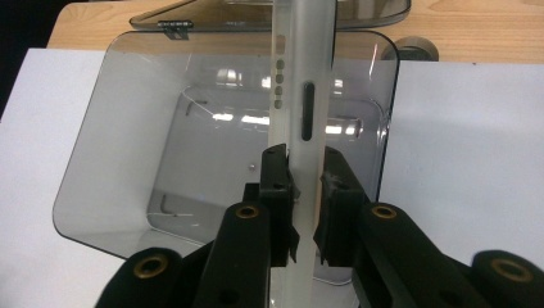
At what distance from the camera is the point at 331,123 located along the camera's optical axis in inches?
10.33

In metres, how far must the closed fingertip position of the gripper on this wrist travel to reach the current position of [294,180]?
0.026

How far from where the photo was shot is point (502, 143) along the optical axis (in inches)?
8.55

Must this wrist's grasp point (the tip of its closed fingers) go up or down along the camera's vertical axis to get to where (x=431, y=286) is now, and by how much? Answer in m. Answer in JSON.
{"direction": "down", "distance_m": 0.017}

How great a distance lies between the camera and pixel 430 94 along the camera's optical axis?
0.793 feet

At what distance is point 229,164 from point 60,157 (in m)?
0.248

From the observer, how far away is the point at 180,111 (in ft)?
1.051

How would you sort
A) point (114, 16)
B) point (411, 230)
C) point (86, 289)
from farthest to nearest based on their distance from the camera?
point (114, 16)
point (86, 289)
point (411, 230)

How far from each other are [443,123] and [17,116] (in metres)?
0.555

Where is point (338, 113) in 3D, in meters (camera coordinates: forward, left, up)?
(0.262, -0.063, 0.038)

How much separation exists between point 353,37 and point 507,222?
0.583 feet

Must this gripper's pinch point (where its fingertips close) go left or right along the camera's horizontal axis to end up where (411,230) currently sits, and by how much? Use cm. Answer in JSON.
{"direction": "right", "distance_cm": 2.4}

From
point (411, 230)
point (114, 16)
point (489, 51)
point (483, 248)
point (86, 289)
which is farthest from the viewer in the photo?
point (114, 16)

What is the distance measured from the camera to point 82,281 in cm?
31.0

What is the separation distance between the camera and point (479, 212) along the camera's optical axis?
212 mm

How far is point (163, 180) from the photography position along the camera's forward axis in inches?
12.05

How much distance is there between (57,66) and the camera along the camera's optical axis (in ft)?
1.343

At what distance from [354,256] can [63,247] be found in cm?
37.9

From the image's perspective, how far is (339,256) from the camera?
3.15 inches

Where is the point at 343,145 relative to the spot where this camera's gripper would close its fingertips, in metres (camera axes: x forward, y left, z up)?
(0.142, -0.056, 0.014)

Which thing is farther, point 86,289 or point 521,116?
point 86,289

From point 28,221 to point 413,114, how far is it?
46.8 cm

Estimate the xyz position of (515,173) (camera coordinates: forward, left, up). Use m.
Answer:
(0.211, -0.185, -0.015)

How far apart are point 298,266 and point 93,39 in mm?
490

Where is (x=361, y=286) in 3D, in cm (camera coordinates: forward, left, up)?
(7.1, -2.3, -3.4)

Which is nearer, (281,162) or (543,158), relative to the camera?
(281,162)
